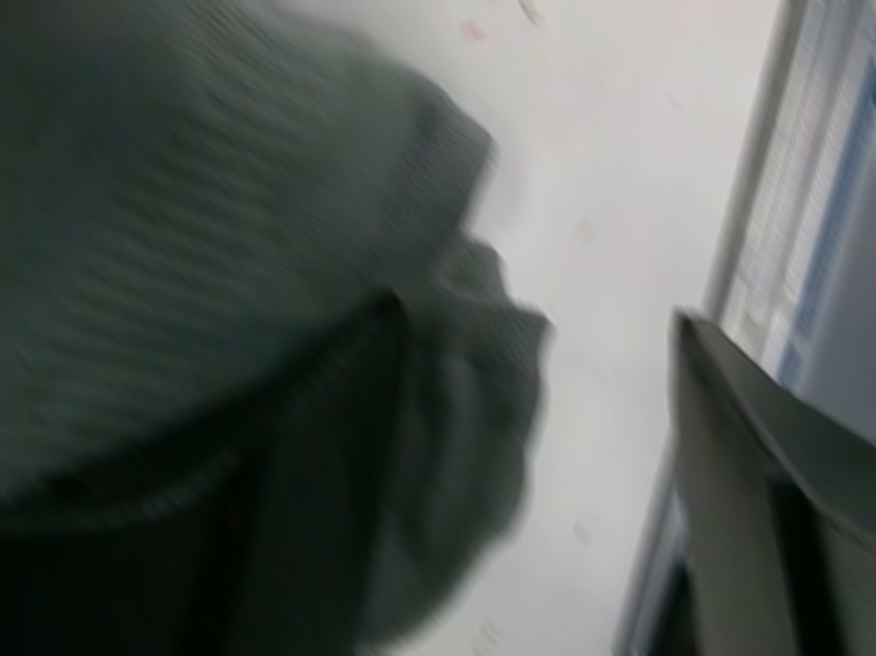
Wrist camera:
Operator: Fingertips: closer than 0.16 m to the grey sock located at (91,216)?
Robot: yep
